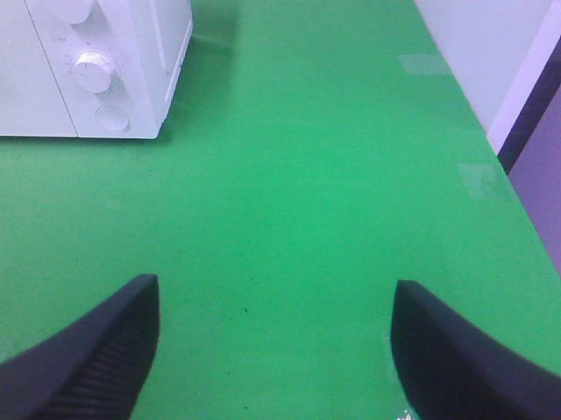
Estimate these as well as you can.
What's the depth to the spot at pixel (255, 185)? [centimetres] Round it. 50 centimeters
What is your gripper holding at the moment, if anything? Nothing, it's empty.
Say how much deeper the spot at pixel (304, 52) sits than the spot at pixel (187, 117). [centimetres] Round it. 11 centimeters
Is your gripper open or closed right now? My gripper is open, with its two dark fingers spread well apart.
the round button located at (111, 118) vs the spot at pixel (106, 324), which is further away The round button located at (111, 118)
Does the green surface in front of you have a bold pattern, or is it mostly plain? The green surface is mostly plain, with no bold pattern.
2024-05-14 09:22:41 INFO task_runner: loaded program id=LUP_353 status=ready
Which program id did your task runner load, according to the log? LUP_353
